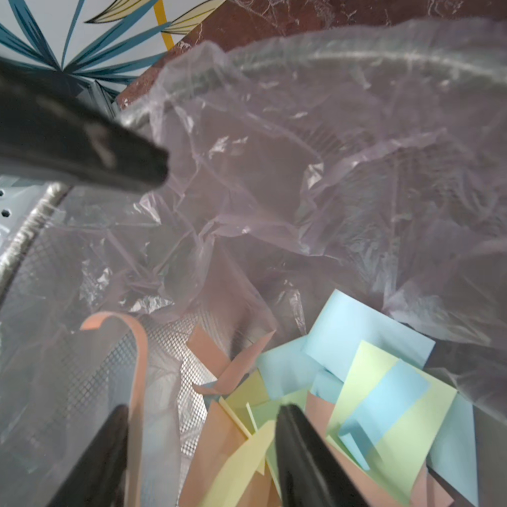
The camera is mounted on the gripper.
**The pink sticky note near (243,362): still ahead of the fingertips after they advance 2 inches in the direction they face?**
yes

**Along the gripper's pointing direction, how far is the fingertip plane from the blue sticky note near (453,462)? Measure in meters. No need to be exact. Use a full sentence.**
In the pointing direction, the distance still to close between the jaws and the blue sticky note near (453,462) is 0.05 meters.

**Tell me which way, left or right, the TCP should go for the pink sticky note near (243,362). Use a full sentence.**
In the photo, the pink sticky note near (243,362) is found to the right of the gripper.

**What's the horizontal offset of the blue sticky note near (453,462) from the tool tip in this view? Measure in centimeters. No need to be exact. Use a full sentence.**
The lateral move that lines the hand up with the blue sticky note near (453,462) is 14 centimeters right.

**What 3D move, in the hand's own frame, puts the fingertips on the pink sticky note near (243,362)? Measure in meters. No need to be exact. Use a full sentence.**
Using the gripper's own axes, the move from the fingertips to the pink sticky note near (243,362) is 0.03 meters right, 0.12 meters down and 0.14 meters forward.

